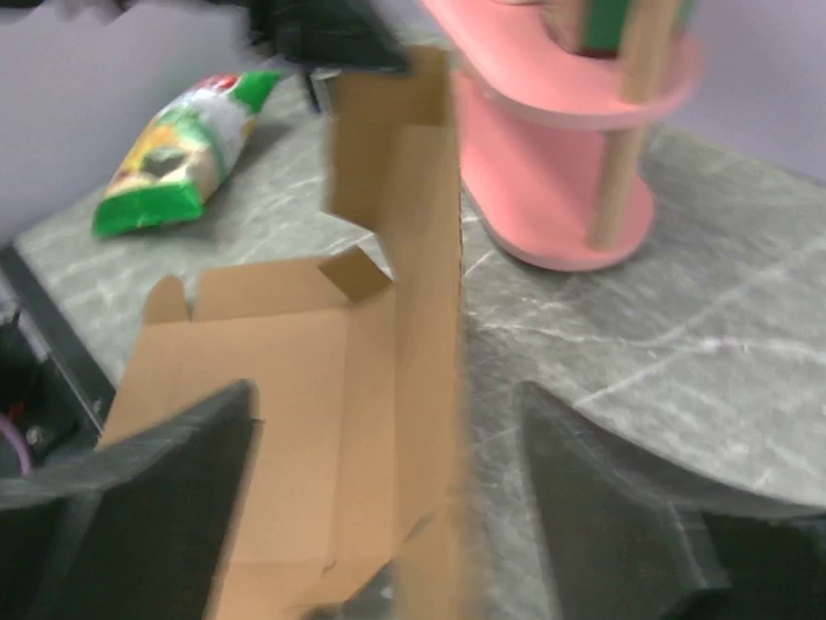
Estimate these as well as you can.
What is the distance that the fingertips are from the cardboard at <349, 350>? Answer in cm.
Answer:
39.4
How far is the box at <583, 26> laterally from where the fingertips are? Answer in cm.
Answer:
right: 14.7
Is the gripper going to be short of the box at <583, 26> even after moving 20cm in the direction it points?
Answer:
yes
